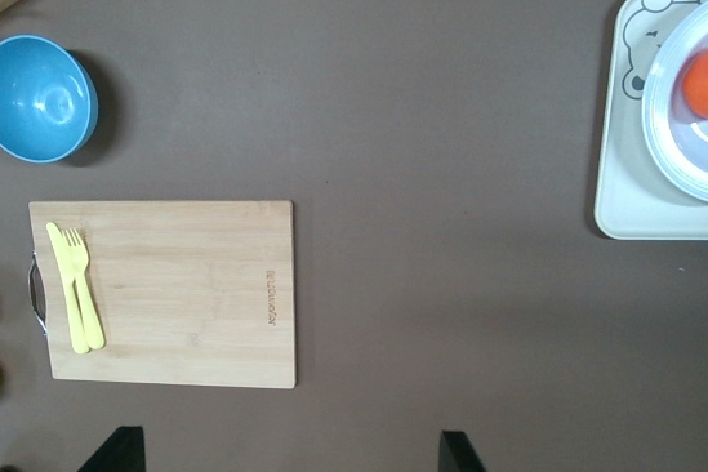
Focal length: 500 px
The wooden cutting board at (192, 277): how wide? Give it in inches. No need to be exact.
approx. 13in
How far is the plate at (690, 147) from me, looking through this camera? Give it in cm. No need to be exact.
approx. 55cm
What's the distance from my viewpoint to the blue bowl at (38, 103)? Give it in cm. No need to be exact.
approx. 58cm
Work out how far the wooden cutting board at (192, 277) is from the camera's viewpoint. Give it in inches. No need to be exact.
approx. 24in
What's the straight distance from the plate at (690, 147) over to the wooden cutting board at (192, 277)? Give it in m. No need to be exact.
approx. 0.59m
